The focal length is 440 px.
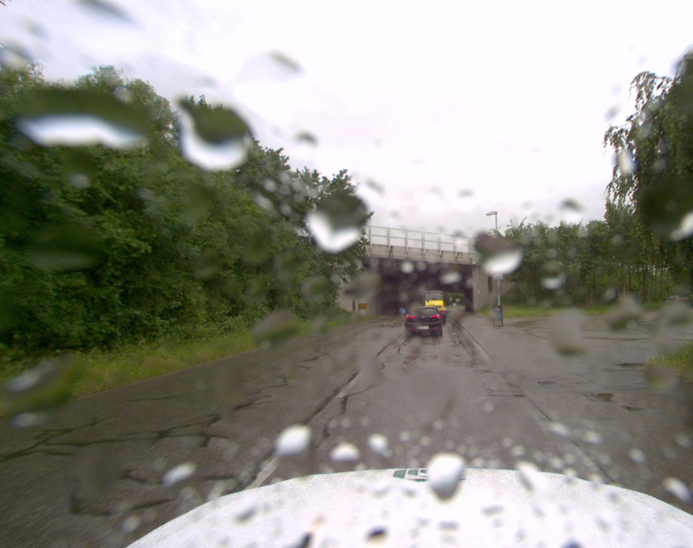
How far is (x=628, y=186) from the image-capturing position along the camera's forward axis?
30.2ft

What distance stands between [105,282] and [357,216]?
3285 centimetres

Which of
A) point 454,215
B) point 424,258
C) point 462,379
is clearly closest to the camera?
point 462,379

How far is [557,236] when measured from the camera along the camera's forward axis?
51957 millimetres

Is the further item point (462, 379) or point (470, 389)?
point (462, 379)

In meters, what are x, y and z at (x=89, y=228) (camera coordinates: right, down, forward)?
(-6.12, -1.06, 12.22)

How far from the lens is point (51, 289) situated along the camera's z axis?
1258 cm

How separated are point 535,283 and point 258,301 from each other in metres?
36.5

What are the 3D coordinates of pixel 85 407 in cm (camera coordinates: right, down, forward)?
(-393, 207, 752)

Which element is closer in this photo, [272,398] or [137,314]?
[272,398]

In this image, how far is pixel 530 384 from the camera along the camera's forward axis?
24.4ft

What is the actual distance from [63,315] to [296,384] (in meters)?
6.97

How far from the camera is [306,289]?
31.0 metres

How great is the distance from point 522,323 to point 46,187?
75.8ft

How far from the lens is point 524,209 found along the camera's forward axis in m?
25.6

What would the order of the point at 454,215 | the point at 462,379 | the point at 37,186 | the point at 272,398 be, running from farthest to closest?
the point at 454,215 → the point at 37,186 → the point at 462,379 → the point at 272,398

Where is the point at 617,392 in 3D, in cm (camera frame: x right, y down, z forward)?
(430, 185, 624)

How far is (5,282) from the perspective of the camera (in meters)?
9.95

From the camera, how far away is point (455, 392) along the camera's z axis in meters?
7.17

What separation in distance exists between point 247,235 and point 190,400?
1624 centimetres

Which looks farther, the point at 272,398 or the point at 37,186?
the point at 37,186

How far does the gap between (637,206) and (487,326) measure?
60.7 ft

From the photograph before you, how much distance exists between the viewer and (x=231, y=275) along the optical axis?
20061 millimetres
